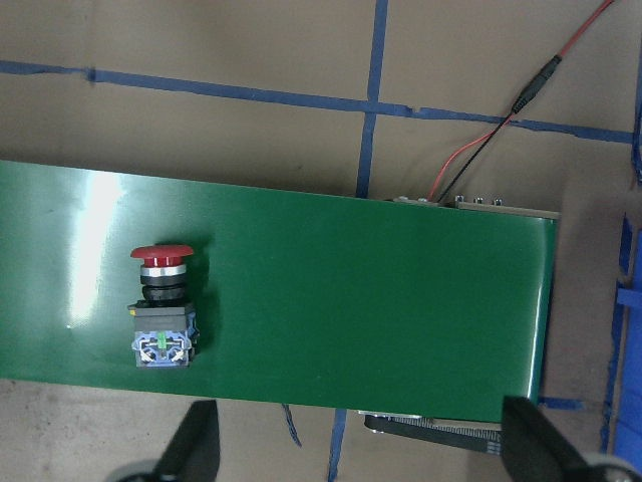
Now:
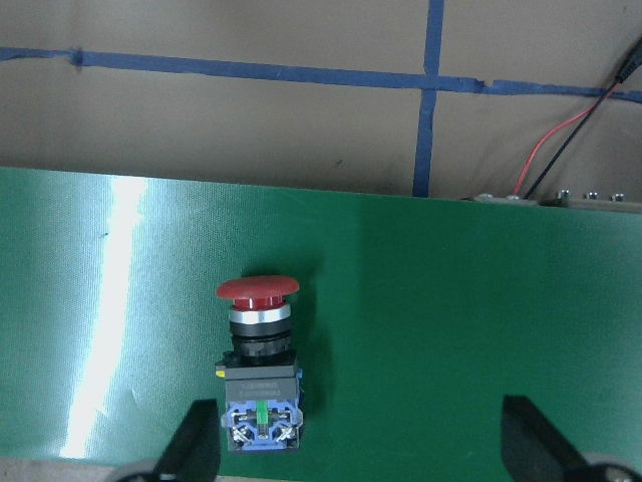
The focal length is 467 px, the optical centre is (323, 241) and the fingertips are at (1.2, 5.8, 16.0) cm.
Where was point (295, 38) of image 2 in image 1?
[267, 67]
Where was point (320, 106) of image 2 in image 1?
[285, 123]
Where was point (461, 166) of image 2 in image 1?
[394, 173]
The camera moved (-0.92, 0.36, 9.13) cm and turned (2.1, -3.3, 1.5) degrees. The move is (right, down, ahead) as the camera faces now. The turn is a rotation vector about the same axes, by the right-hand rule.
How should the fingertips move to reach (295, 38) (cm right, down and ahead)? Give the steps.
In image 1: (267, 67)
Lens distortion: small
Corrected for the turn = (267, 67) rotated by (-2.1, 3.3, -1.5) degrees = (290, 88)
Disparity in y = 88 - 38 = 50 px
Pixels from centre = 88 - 241 = -153 px
Depth = (focal length · move down - pixels from centre · move ahead) / disparity = (467 · 0.36 - (-153) · 9.13) / 50 = (168.12 - (-1396.89)) / 50 = 1565.01 / 50 = 31.3 cm
Right of the camera = (x - centre x) · depth / focal length = (295 - 323) · 31.3 / 467 = -1.9 cm
Down from the camera = (y - centre y) · depth / focal length = (38 - 241) · 31.3 / 467 = -13.6 cm
Offset = (right, down, depth) - fingertips = (-1.9, -13.6, 31.3) - (1.2, 5.8, 16.0) = (-3.1, -19.4, 15.3) cm
Between the fingers? no
